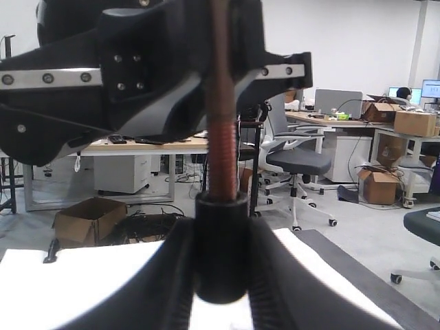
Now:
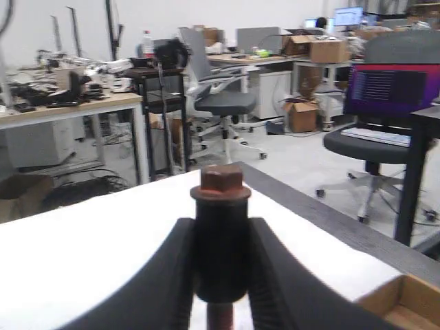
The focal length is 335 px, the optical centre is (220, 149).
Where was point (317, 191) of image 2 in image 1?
[392, 275]
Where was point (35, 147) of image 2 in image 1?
[116, 174]
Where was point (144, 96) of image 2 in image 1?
hidden
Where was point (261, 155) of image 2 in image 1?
[330, 221]
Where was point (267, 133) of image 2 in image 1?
[339, 198]
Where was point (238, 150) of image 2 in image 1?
[305, 211]
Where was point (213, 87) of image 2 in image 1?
[287, 143]
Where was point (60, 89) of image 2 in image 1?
hidden
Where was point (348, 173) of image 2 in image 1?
[431, 262]
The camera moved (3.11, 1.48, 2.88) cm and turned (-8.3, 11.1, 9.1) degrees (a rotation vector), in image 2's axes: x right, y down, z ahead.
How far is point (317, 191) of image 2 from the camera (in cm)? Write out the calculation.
Match in image 1: (392, 275)
Lens distortion: small
Without the rotation = (392, 275) rotated by (8.3, -11.1, -9.1) degrees = (324, 194)
Parallax in x = 324 - 317 = 7 px, too small to triangulate
Depth by eye ~ 218.5 cm
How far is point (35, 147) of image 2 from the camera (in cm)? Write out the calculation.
Match in image 1: (116, 174)
Lens distortion: small
Without the rotation = (116, 174) rotated by (8.3, -11.1, -9.1) degrees = (42, 148)
Parallax in x = 42 - 35 = 7 px, too small to triangulate
Depth by eye ~ 288.7 cm
